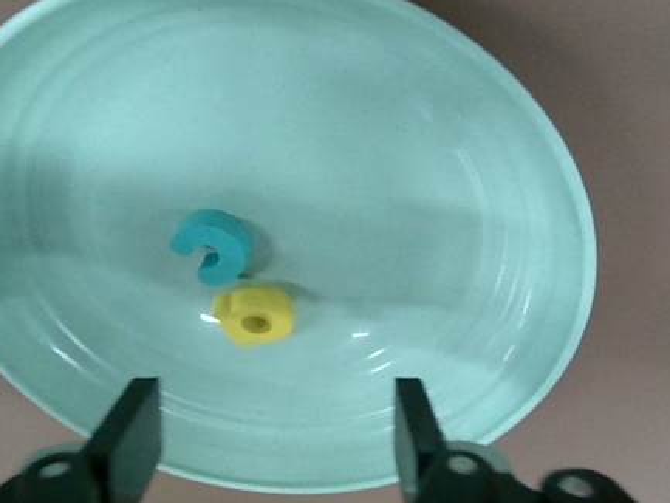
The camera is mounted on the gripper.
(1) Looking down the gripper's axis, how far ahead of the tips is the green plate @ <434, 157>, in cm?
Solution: 1.2
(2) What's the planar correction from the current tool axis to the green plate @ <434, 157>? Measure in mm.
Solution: right: 44, up: 68
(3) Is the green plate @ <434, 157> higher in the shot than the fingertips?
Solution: yes
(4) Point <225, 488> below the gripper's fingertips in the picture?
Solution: yes
